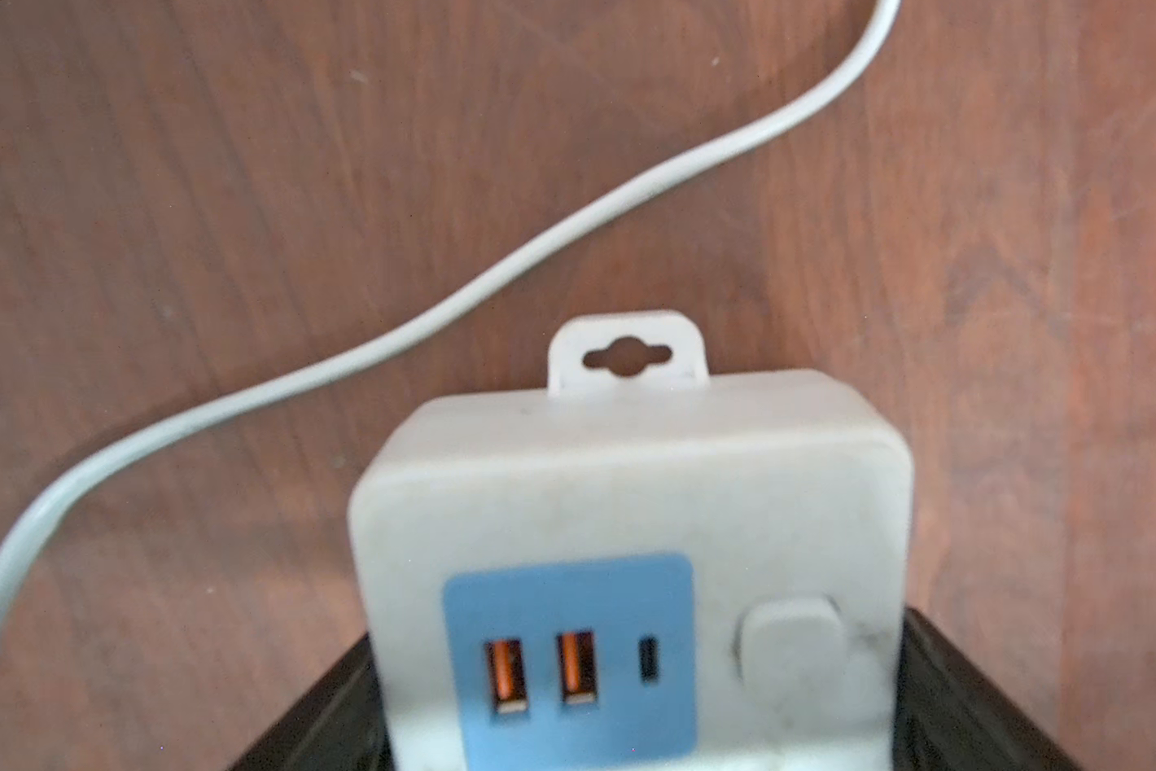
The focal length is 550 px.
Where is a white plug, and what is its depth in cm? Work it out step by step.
Location: (634, 547)
Edges: (354, 552), (905, 552)
Apparent span = 905 - 354 = 551 px
Real span ≈ 6.9 cm
Depth = focal length * real span / apparent span = 550 * 6.9 / 551 = 6.9 cm
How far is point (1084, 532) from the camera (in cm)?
11.5
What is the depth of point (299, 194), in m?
0.09
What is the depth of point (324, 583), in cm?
10.5
